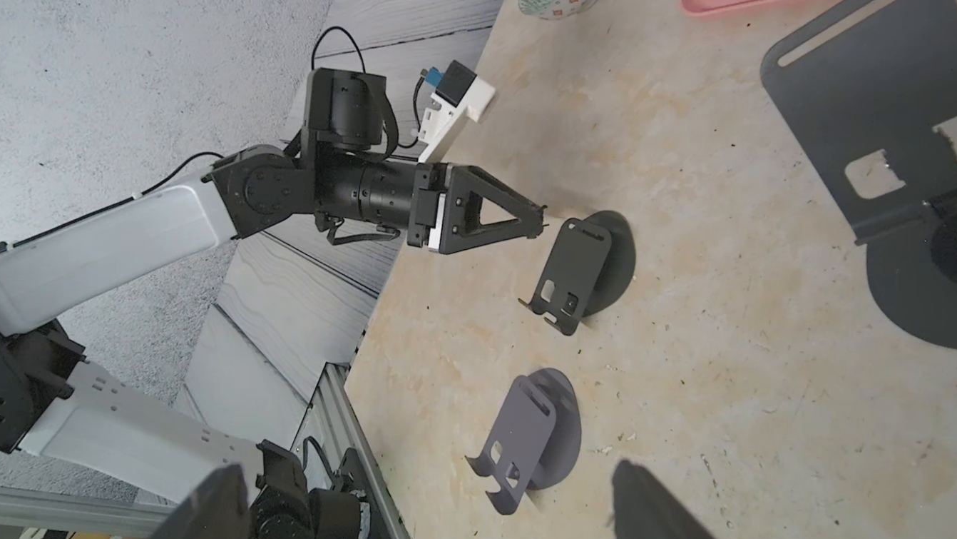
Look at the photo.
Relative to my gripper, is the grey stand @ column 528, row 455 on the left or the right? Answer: Right.
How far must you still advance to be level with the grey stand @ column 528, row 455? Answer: Around 7.1in.
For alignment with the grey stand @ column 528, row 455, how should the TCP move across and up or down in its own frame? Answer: Right: 2.8in, down: 8.9in.
